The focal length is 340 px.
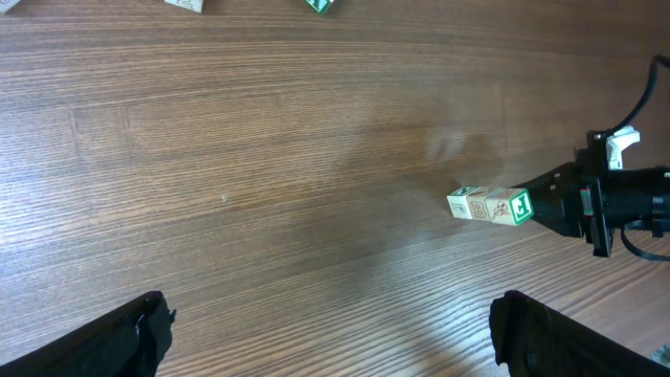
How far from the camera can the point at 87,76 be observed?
27.2cm

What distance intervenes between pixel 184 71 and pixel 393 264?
288 mm

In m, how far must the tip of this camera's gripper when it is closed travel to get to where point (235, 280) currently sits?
0.244

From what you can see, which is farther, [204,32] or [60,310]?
[204,32]

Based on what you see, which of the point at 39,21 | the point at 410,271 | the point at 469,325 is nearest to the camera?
the point at 39,21

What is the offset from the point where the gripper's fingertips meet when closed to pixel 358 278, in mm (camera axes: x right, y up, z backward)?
(25, -62, -271)

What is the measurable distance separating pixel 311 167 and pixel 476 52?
0.908 feet

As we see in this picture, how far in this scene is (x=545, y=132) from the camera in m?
0.493

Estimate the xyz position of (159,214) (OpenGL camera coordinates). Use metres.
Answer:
(-0.152, -0.022, -0.291)

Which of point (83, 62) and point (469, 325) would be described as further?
point (469, 325)

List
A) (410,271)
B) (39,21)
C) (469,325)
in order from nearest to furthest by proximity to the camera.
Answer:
(39,21), (410,271), (469,325)

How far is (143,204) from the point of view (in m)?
0.286

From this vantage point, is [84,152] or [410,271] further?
[410,271]

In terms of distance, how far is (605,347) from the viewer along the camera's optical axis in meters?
0.062

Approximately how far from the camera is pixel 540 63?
490 millimetres

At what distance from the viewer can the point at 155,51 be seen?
291mm

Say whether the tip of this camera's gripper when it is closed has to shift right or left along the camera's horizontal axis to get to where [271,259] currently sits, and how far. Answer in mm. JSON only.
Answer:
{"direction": "left", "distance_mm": 61}

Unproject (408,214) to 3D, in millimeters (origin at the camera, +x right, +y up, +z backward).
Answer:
(84, -29, -394)

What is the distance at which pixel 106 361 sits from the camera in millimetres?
70

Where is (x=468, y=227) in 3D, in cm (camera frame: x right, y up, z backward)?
(16.8, -4.9, -43.0)

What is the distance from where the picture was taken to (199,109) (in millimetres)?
305

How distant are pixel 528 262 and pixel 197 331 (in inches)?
16.95

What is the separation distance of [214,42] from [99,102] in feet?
0.357

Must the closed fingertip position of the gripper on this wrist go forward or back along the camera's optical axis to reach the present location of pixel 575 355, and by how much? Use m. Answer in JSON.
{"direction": "back", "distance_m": 0.029}

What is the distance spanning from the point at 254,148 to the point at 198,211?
7.7 cm

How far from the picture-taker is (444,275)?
0.414 m

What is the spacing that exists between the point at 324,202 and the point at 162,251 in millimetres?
155
